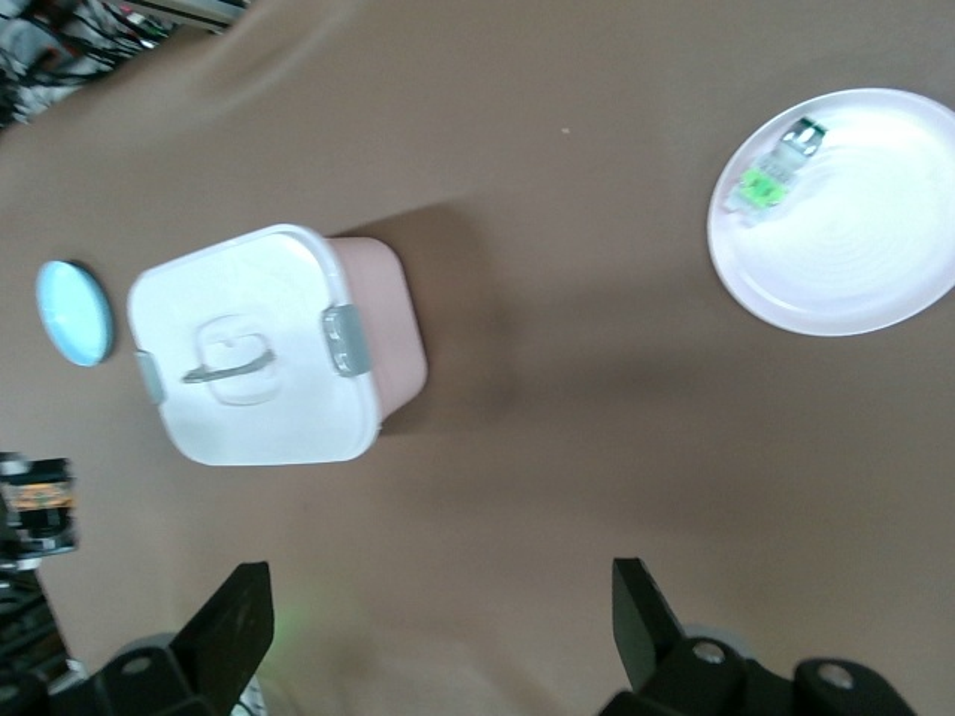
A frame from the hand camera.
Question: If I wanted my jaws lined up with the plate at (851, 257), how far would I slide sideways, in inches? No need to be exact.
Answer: Roughly 12 in right for the plate at (851, 257).

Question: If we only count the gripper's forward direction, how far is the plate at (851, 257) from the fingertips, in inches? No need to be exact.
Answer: 12 in along the approach axis.

